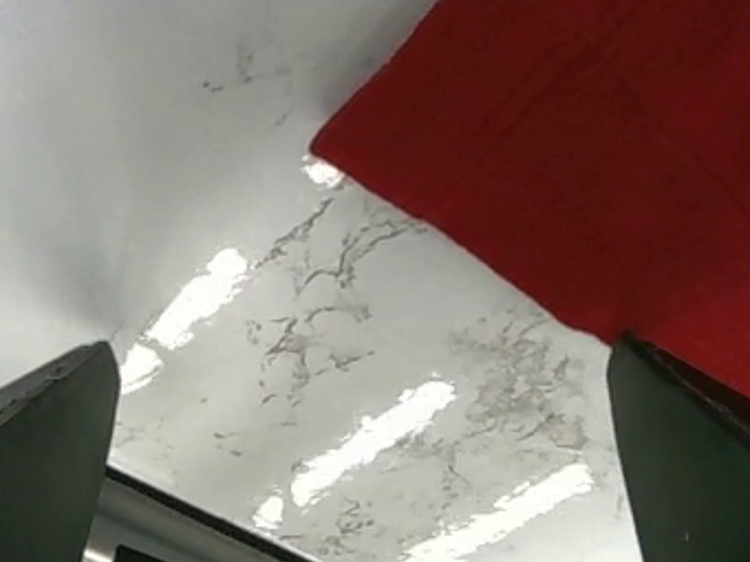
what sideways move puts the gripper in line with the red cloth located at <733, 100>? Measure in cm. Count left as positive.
-5.5
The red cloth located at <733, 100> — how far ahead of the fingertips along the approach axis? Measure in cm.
1.6
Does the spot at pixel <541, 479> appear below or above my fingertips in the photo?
below
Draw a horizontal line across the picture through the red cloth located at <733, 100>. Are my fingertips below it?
yes
